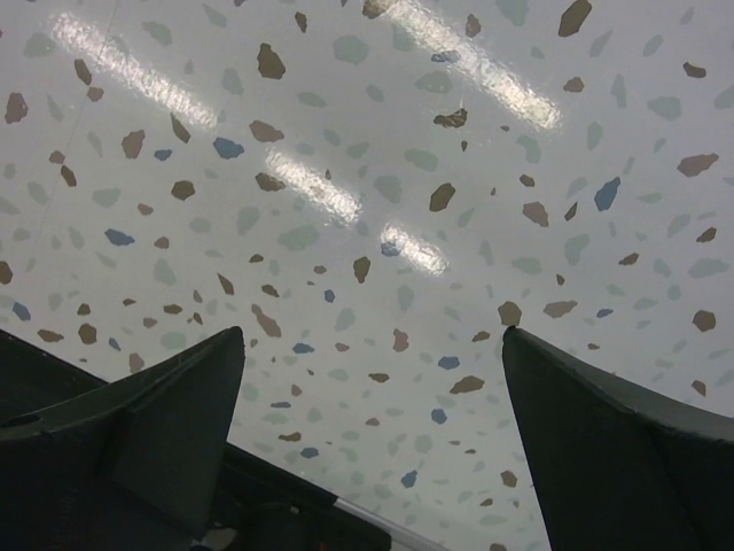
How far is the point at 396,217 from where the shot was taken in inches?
11.50

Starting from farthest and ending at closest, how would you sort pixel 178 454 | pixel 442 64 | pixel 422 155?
pixel 422 155 → pixel 442 64 → pixel 178 454

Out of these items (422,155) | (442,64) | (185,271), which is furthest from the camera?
(185,271)

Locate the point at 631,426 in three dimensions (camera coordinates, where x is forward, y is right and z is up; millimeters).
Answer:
(75, 43, -24)

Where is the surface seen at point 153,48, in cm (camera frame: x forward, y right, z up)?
(25.6, -12.8, 13.4)

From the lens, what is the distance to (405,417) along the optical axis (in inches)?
14.21

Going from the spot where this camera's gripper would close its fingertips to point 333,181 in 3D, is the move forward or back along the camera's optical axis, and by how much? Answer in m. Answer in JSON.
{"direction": "forward", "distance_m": 0.135}

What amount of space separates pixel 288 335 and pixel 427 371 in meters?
0.107

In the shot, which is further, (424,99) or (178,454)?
(424,99)

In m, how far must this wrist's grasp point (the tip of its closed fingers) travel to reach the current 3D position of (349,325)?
0.179

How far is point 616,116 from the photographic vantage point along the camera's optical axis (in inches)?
10.25

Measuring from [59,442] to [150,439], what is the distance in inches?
1.05

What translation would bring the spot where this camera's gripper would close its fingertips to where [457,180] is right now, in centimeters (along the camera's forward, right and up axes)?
(13.1, 5.2, 8.1)

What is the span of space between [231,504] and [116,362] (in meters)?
0.157

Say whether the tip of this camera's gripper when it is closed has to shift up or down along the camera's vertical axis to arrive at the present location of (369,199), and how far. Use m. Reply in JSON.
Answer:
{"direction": "up", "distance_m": 0.071}

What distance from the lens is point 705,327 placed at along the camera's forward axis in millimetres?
315

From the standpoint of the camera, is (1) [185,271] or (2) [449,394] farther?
(2) [449,394]

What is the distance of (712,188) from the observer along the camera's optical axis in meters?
0.275

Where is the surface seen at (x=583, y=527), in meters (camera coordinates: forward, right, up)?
(0.093, 0.043, -0.051)

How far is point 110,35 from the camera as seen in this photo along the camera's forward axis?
0.254 meters

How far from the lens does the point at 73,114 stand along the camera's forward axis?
27.3 cm

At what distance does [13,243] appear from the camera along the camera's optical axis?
311 mm

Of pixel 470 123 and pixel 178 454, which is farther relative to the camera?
pixel 470 123

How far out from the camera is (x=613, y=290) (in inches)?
12.09

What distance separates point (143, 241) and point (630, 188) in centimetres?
31.9

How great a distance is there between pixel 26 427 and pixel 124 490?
0.067 feet

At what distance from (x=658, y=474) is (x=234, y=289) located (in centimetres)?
29.0
